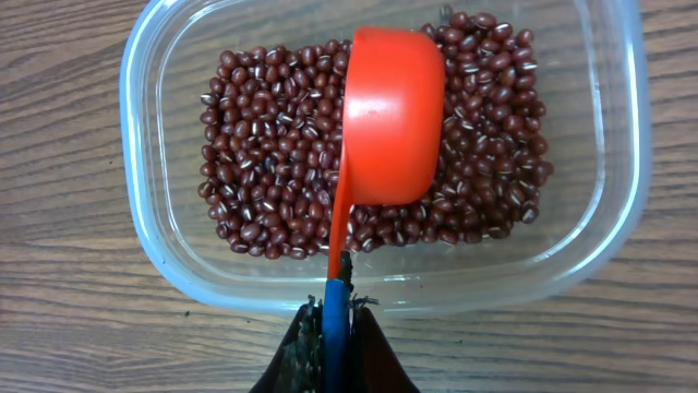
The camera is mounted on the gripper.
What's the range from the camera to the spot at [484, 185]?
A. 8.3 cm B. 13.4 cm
B

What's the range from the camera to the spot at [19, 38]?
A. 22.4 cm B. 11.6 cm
A

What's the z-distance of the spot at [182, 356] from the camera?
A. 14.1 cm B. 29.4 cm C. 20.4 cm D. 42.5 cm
C

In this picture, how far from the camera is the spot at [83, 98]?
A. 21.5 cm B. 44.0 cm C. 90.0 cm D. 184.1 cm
A

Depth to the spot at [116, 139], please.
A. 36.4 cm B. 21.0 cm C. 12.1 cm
B

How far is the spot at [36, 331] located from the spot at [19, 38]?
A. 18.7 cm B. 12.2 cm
A

